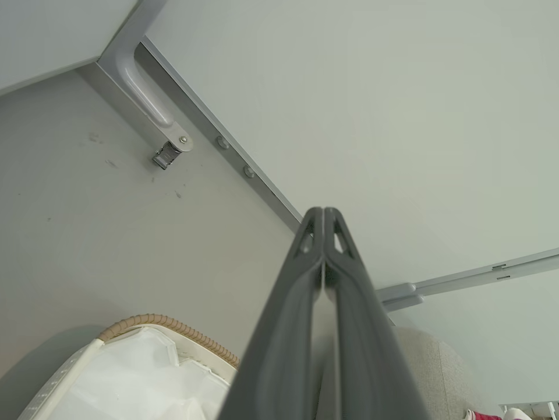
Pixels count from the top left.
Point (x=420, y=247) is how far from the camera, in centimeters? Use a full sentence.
Point (x=420, y=247) lies at roughly 75.1 cm from the camera.
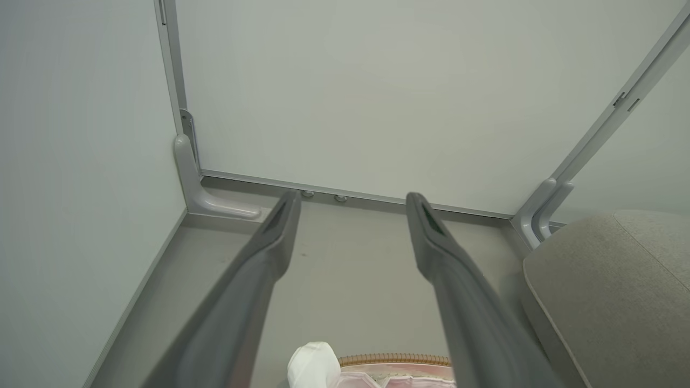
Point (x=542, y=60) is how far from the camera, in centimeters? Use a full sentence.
Point (x=542, y=60) lies at roughly 53.4 cm from the camera.
